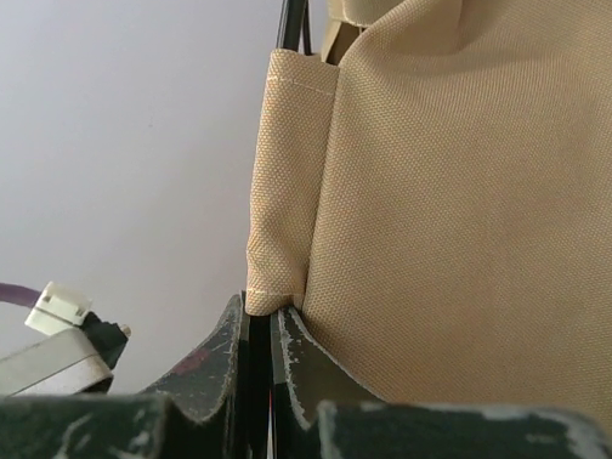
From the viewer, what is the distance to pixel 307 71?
0.130 meters

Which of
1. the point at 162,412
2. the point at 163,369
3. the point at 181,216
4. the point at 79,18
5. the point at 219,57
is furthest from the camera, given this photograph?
the point at 163,369

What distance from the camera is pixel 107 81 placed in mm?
442

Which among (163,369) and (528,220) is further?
(163,369)

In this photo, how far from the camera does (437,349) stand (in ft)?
0.473

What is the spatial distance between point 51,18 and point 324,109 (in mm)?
387

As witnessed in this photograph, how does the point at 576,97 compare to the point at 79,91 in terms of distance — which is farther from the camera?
the point at 79,91

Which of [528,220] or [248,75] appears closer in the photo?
[528,220]

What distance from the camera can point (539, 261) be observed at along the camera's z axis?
15.7 centimetres

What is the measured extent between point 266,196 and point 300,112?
0.025 m

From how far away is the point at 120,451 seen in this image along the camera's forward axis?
31mm

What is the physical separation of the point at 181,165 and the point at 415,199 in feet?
1.296

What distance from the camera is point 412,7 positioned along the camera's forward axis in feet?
0.479

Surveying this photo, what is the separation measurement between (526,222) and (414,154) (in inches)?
1.80

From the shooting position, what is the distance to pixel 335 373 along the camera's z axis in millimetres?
87

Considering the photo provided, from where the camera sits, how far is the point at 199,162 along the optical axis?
0.501m

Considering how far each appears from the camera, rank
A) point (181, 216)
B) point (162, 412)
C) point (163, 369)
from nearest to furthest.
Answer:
1. point (162, 412)
2. point (181, 216)
3. point (163, 369)

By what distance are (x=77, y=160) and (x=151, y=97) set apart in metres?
0.099

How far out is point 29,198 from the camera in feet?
1.544

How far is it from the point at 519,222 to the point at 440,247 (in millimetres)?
31

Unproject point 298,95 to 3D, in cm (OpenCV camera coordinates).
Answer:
(-0.2, -3.6, 12.9)

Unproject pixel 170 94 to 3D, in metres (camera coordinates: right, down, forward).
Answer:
(-0.133, -0.133, 0.463)

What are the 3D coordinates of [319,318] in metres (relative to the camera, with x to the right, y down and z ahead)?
(0.004, 0.024, 0.131)
